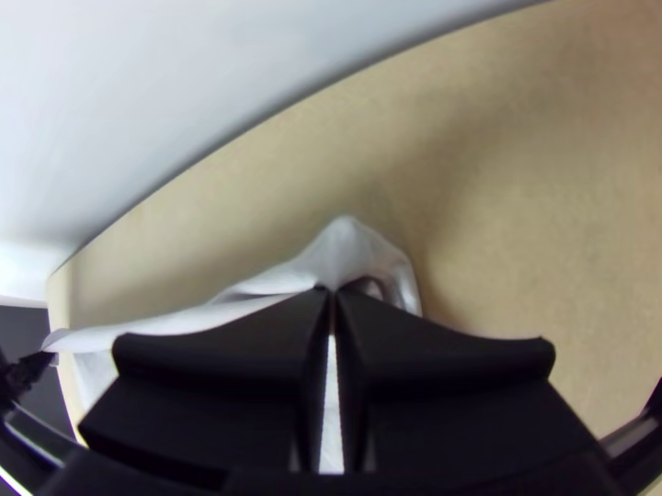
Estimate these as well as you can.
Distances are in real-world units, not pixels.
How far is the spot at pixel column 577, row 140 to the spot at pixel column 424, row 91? roughly 3.5 inches
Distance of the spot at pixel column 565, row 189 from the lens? roughly 4.7 inches
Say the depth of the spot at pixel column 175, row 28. roughly 5.0 inches
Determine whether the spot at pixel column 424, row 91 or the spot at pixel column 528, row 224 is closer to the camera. the spot at pixel column 528, row 224
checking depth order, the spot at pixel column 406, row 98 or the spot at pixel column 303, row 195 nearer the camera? the spot at pixel column 406, row 98
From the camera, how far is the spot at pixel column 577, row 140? roughly 4.5 inches
